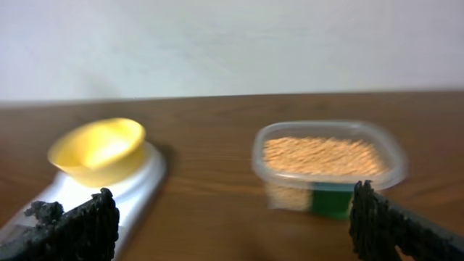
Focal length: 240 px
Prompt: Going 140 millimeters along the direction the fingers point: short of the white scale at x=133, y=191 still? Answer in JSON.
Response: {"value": true}

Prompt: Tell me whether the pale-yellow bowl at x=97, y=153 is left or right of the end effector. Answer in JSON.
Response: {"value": "left"}

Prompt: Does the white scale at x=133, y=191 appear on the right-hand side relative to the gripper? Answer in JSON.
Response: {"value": false}

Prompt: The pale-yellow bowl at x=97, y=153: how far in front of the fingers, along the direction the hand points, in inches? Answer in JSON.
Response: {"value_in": 9.9}

